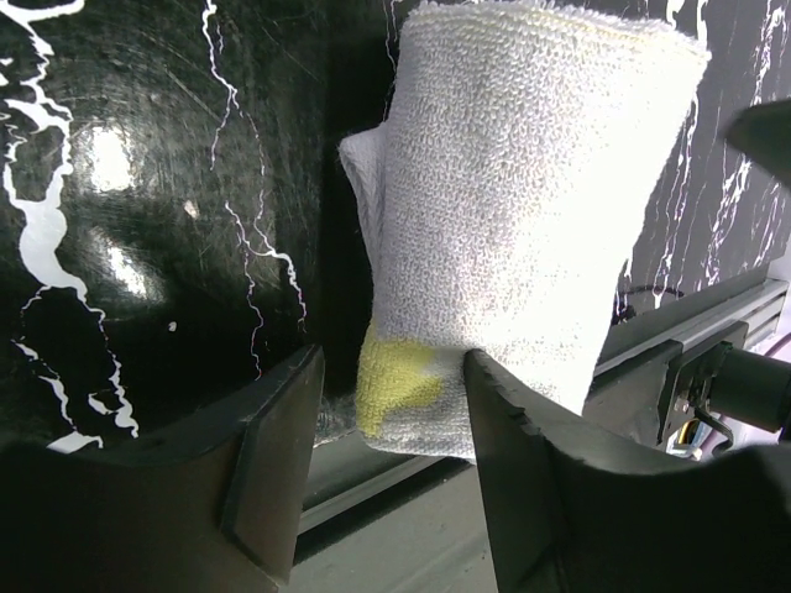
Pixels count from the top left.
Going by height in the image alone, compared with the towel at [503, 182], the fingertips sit lower.
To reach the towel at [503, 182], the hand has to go right.
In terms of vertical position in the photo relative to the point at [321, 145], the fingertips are further down.
